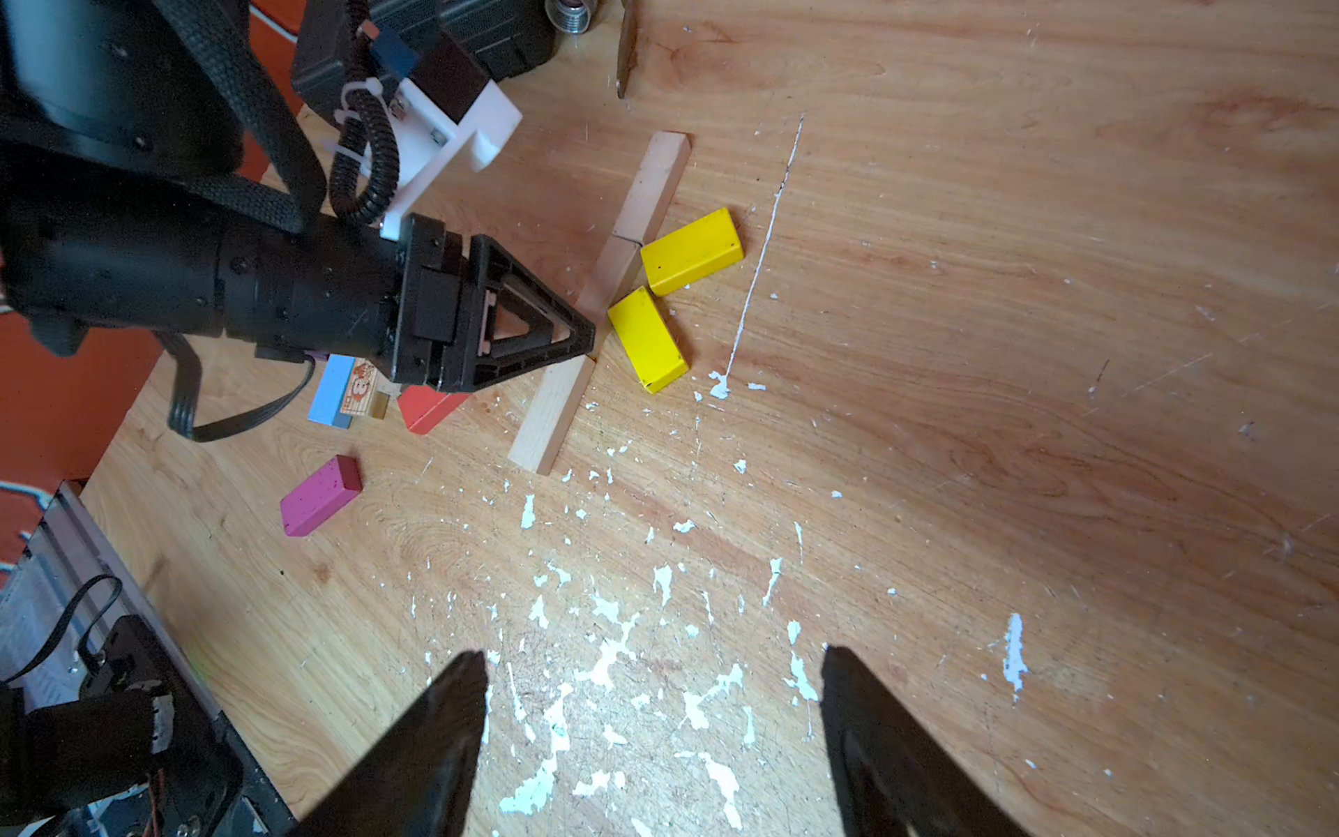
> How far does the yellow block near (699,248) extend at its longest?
5.9 cm
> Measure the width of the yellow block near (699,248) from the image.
3.2 cm
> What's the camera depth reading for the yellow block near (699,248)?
28.7 cm
